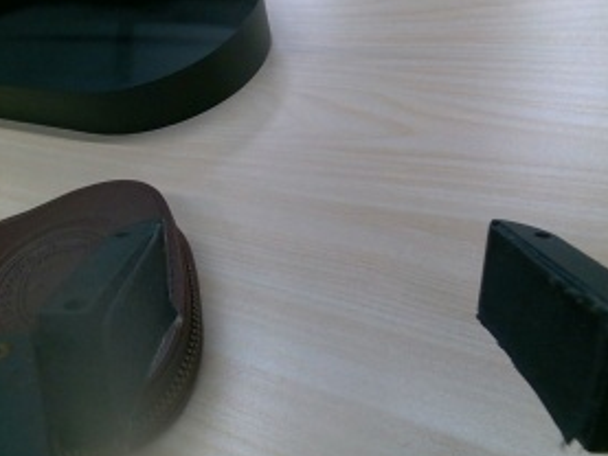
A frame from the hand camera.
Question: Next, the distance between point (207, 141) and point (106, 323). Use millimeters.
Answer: 191

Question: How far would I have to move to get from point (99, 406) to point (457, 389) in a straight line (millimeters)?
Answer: 120

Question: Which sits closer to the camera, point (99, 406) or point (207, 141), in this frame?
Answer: point (99, 406)

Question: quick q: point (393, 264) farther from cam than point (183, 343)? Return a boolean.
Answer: True

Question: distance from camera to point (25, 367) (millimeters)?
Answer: 60

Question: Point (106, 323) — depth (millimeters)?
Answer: 70

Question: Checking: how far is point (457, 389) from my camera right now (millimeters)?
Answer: 156

